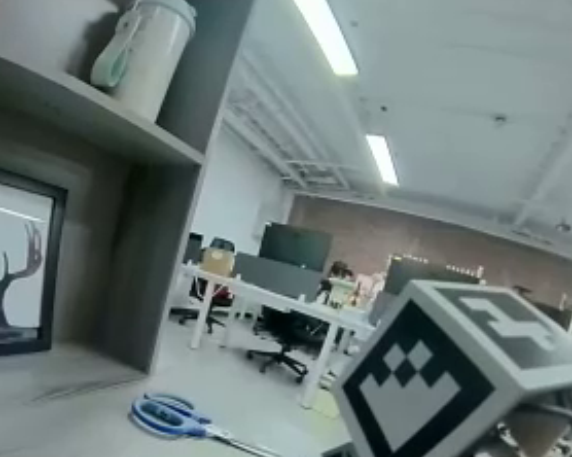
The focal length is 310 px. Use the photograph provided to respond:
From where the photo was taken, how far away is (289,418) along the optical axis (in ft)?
5.93

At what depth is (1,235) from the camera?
246 millimetres

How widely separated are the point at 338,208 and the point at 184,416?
5.05m

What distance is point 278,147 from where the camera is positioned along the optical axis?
15.447 ft

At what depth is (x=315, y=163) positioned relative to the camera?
4697mm

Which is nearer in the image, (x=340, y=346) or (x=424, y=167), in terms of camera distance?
(x=340, y=346)

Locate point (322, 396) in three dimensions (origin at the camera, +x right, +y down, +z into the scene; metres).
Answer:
(0.315, 1.234, 2.127)

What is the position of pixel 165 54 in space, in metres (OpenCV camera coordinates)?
(-0.131, -0.214, 0.351)

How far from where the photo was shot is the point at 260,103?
12.304ft

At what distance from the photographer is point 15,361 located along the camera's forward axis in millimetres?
232

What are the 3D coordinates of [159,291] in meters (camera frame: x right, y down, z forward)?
(-0.151, 0.071, 0.347)

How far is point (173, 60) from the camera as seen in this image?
368 millimetres

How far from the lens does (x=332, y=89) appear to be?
10.535 feet

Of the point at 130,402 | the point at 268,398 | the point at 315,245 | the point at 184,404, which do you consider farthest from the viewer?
the point at 315,245

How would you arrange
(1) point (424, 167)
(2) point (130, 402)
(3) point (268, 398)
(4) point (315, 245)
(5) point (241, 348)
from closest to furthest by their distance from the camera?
(2) point (130, 402) < (3) point (268, 398) < (4) point (315, 245) < (5) point (241, 348) < (1) point (424, 167)

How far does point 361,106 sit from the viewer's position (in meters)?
3.37

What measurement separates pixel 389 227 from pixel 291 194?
1752 millimetres

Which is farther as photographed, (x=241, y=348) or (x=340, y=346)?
(x=241, y=348)

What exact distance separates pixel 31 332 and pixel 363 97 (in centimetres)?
348.2

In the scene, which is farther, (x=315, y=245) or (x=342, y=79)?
(x=342, y=79)

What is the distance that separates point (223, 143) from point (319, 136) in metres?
1.26

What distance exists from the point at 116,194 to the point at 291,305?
2050 millimetres

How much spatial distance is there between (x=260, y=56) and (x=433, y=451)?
334.4 cm
